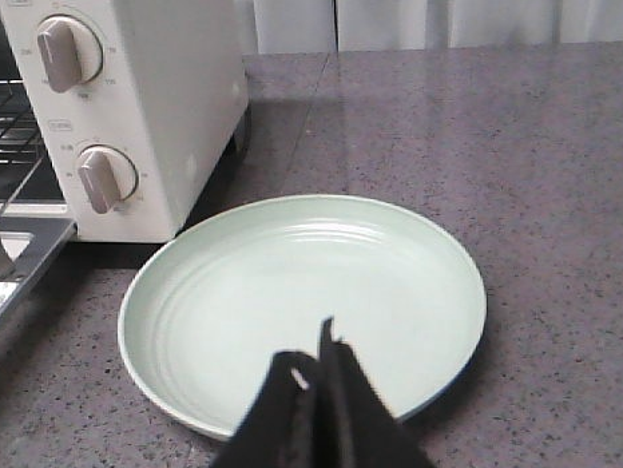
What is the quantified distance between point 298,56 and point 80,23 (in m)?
0.421

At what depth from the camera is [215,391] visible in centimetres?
33.7

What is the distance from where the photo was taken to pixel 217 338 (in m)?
0.368

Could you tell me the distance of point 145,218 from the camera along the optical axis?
0.397 m

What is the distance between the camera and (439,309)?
0.367 meters

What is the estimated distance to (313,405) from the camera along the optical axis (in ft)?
0.310

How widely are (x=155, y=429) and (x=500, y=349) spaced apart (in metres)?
0.181

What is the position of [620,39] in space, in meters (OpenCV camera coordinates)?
(0.318, -0.200, 0.682)

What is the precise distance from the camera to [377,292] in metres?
0.389

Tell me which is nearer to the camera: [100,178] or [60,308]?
[100,178]

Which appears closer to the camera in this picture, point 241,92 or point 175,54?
point 175,54

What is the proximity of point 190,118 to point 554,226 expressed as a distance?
24.7cm

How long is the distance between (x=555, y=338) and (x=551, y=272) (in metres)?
0.058

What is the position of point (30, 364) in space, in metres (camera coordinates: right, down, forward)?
(-0.157, 0.073, 0.370)

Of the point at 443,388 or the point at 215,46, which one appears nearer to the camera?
the point at 443,388

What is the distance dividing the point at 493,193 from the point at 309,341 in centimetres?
19.4

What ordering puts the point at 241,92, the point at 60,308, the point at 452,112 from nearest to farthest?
1. the point at 60,308
2. the point at 241,92
3. the point at 452,112

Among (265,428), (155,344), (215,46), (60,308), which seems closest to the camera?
(265,428)

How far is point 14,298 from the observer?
0.357 m

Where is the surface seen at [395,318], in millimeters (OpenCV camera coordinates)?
(47, 47, 370)

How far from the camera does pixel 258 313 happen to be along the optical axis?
38.3 cm

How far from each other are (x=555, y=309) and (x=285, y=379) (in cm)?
30.7

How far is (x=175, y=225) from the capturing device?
1.327 feet
